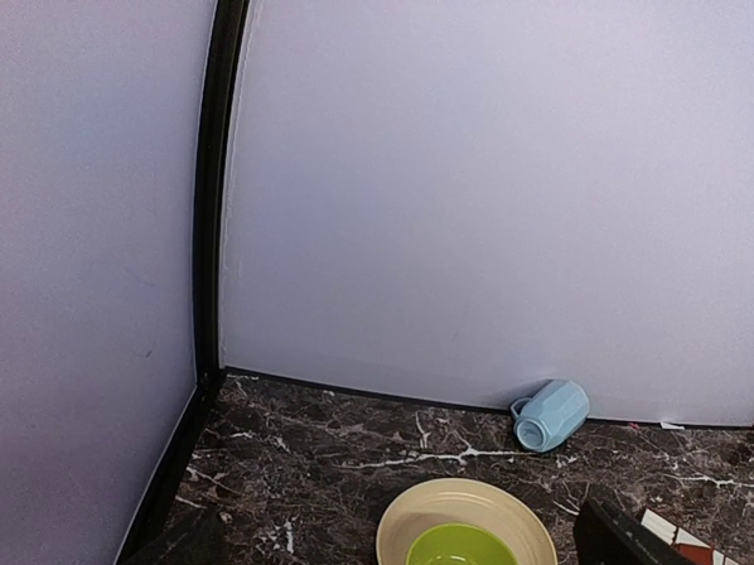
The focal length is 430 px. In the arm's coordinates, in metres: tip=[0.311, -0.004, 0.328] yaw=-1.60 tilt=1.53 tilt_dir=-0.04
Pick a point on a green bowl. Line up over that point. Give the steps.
Green bowl: pixel (458, 564)
Where the gripper would land: below the image
Error right in the image: about 0.127 m
Error up in the image: about 0.166 m
Image right, in the arm's axes = (cos(yaw), sin(yaw)) = (cos(-1.60), sin(-1.60)) = (-0.029, -1.000)
Image up, in the arm's axes = (-sin(yaw), cos(yaw)) = (1.000, -0.029)
Move = error right * image right + error up * image up = 0.127 * (-0.029, -1.000) + 0.166 * (1.000, -0.029) = (0.162, -0.132) m
Target = tip + move = (0.311, -0.004) + (0.162, -0.132) = (0.473, -0.136) m
Length of the move = sqrt(0.162^2 + (-0.132)^2) = 0.209 m
Lined up to begin with (within 0.02 m)? 0.209 >= 0.02, so no
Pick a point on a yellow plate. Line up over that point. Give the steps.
Yellow plate: pixel (433, 503)
Where the gripper would land: below the image
Error right in the image: about 0.107 m
Error up in the image: about 0.249 m
Image right, in the arm's axes = (cos(yaw), sin(yaw)) = (cos(-1.60), sin(-1.60)) = (-0.029, -1.000)
Image up, in the arm's axes = (-sin(yaw), cos(yaw)) = (1.000, -0.029)
Move = error right * image right + error up * image up = 0.107 * (-0.029, -1.000) + 0.249 * (1.000, -0.029) = (0.246, -0.114) m
Target = tip + move = (0.311, -0.004) + (0.246, -0.114) = (0.557, -0.118) m
Length of the move = sqrt(0.246^2 + (-0.114)^2) = 0.271 m
Lined up to begin with (within 0.02 m)? 0.271 >= 0.02, so no
